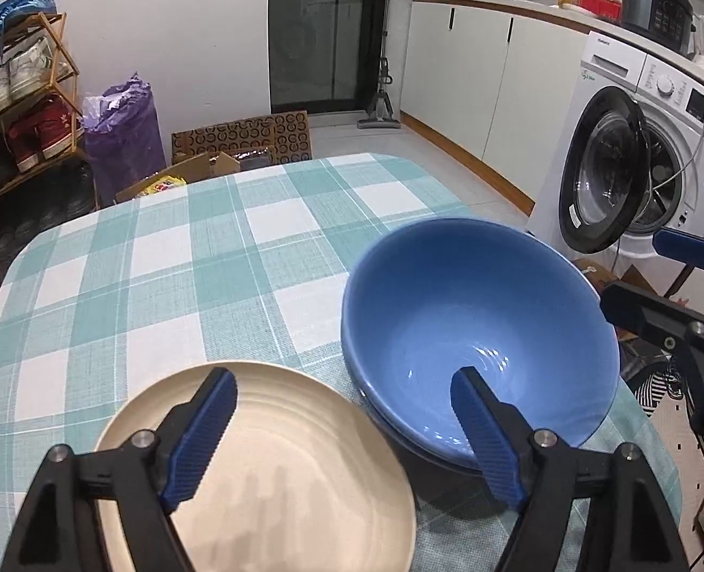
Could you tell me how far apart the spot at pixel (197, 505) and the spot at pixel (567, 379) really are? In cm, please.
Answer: 25.6cm
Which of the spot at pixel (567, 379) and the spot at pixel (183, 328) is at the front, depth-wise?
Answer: the spot at pixel (567, 379)
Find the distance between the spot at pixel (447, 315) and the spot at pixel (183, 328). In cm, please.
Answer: 22.9cm
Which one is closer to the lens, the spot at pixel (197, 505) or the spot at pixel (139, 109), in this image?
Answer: the spot at pixel (197, 505)
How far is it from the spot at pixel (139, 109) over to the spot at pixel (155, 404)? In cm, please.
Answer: 81.6cm
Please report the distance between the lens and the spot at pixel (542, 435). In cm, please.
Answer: 6.9cm
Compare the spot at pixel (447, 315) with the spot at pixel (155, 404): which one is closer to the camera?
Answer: the spot at pixel (155, 404)
